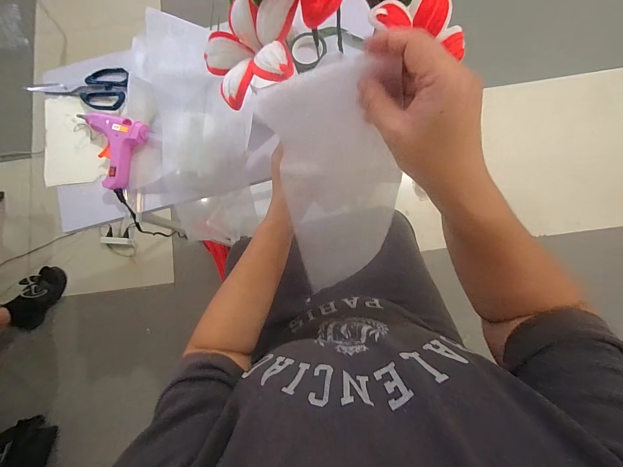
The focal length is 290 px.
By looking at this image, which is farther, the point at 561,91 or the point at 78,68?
the point at 561,91

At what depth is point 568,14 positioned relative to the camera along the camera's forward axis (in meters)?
1.540

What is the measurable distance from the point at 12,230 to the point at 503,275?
1.684 meters

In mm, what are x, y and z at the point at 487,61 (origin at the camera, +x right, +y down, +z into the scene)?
(1190, -1168, 1937)

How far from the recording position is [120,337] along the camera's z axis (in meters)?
1.061

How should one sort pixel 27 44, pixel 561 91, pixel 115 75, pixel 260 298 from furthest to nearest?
pixel 27 44 > pixel 561 91 > pixel 115 75 > pixel 260 298

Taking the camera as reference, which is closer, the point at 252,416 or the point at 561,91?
the point at 252,416

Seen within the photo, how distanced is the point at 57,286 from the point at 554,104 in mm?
1934

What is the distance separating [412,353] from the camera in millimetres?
267

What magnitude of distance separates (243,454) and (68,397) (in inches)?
50.92

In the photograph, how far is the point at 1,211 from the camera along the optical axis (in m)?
1.150

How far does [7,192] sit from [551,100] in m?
2.122

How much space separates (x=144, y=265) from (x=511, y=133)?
4.903 feet

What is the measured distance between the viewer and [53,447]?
1009 mm

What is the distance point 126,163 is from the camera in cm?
42.9

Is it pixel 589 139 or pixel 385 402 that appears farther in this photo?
pixel 589 139

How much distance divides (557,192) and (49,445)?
2061 millimetres

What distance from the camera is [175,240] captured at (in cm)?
109.8

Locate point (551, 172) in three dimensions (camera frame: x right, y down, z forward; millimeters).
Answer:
(908, -229, 1081)

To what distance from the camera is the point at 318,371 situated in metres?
0.266

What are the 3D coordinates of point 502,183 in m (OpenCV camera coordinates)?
(0.777, -0.203, 1.164)

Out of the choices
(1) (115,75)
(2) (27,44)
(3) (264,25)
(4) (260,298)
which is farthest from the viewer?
(2) (27,44)

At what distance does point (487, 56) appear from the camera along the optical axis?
6.262 ft
